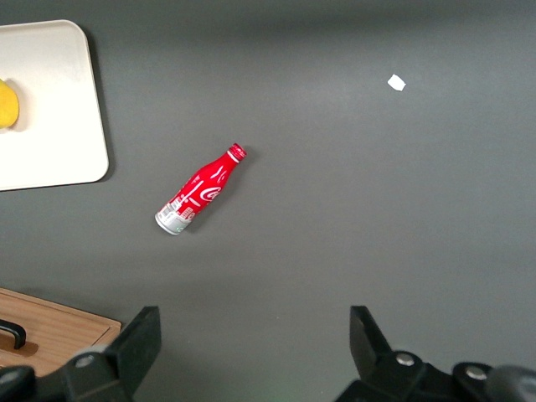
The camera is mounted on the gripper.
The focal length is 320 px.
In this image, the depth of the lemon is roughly 53 centimetres.
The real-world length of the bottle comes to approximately 18 centimetres.
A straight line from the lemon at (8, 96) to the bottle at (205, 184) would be 37 centimetres long.
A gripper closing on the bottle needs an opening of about 5 centimetres.
